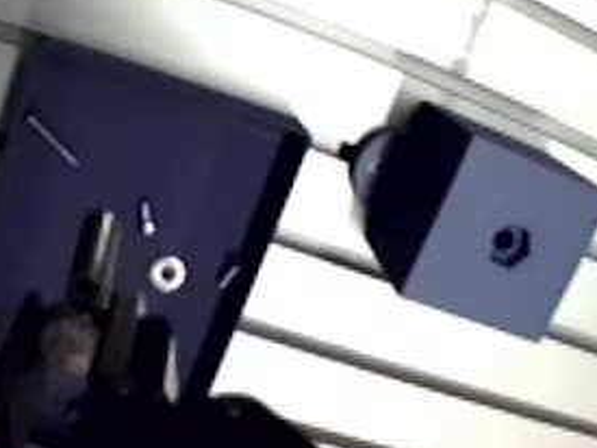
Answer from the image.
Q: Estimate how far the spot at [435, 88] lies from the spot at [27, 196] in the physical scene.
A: 20.0 centimetres
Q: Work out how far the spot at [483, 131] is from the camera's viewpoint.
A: 36.1 centimetres
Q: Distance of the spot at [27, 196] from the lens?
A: 37.4 centimetres
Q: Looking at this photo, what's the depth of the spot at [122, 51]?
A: 36.5 centimetres
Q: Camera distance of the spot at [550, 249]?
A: 35.0 centimetres
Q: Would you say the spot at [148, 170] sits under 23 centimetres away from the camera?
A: no
